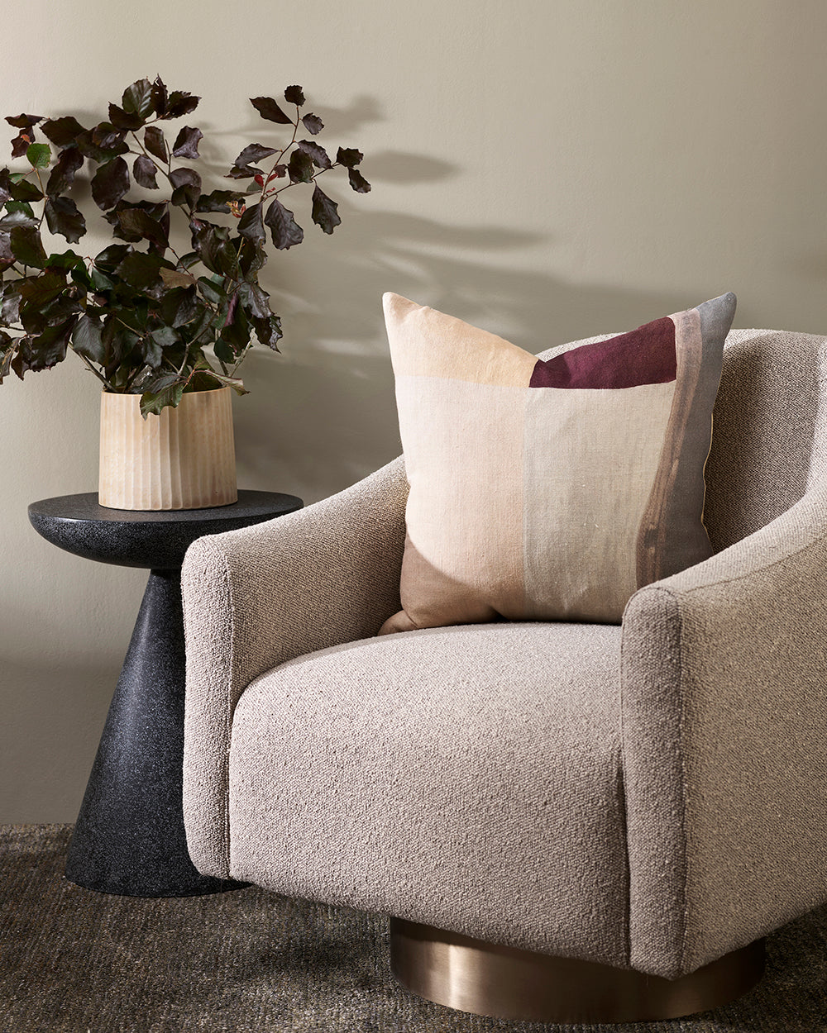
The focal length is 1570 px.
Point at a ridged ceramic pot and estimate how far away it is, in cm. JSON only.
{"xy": [168, 453], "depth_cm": 245.5}
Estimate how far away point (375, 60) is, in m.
2.682
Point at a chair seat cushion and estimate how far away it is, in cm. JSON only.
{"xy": [443, 784], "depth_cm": 183.7}
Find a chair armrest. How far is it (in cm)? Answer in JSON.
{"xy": [277, 621], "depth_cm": 206.2}
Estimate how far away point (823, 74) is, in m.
2.685
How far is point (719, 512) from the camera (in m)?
2.266
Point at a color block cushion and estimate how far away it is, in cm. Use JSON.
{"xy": [551, 464], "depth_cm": 213.4}
